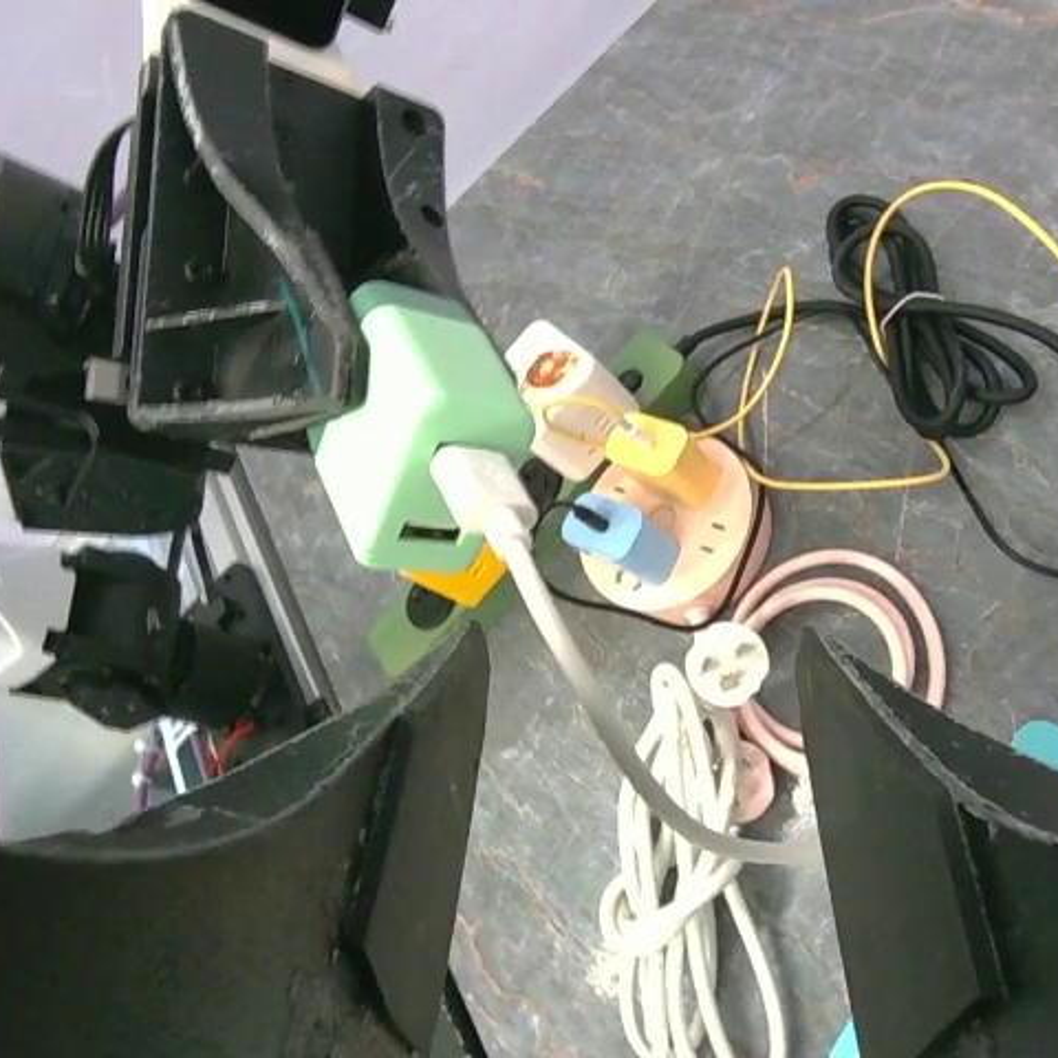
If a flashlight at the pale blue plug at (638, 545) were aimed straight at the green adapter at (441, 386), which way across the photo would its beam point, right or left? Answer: Left
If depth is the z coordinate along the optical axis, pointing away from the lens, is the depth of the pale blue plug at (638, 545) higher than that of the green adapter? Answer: Yes
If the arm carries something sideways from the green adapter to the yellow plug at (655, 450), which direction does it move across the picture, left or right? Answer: Right
